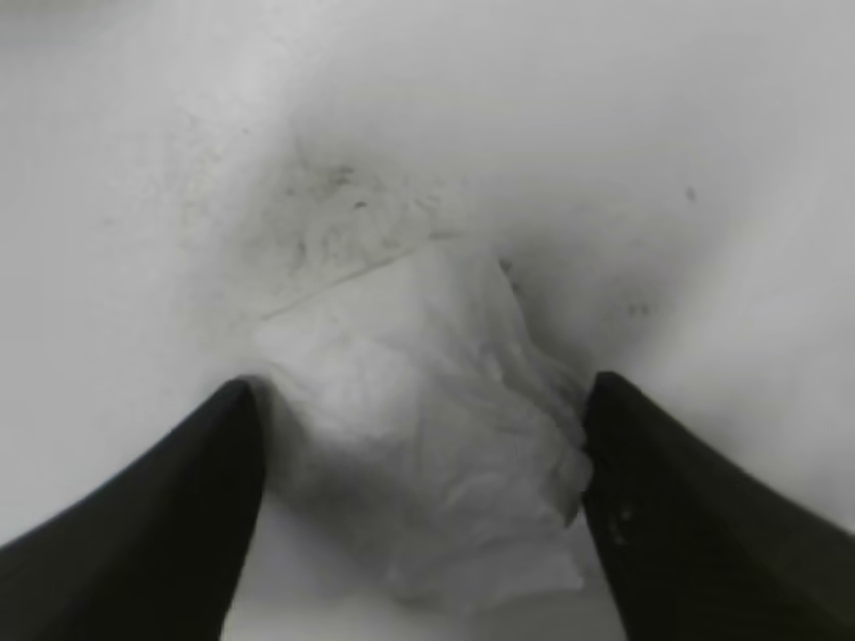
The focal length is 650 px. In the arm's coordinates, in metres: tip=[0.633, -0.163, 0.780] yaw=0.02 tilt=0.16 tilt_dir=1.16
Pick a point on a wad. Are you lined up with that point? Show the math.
Wad: pixel (429, 426)
Spot straight below the gripper: (424, 433)
Offset right in the picture: about -0.001 m
Offset up in the picture: about 0.011 m
Picture right, in the arm's axes = (cos(yaw), sin(yaw)) = (cos(0.02), sin(0.02)) = (1.000, 0.020)
Picture up, in the arm's axes = (-sin(yaw), cos(yaw)) = (-0.020, 1.000)
Move = offset right * picture right + offset up * picture up = -0.001 * (1.000, 0.020) + 0.011 * (-0.020, 1.000) = (-0.001, 0.011) m
Target = tip + move = (0.633, -0.163) + (-0.001, 0.011) = (0.632, -0.152) m
Length of the move = sqrt((-0.001)^2 + 0.011^2) = 0.011 m
Lined up (within 0.02 m)? 0.011 < 0.02, so yes
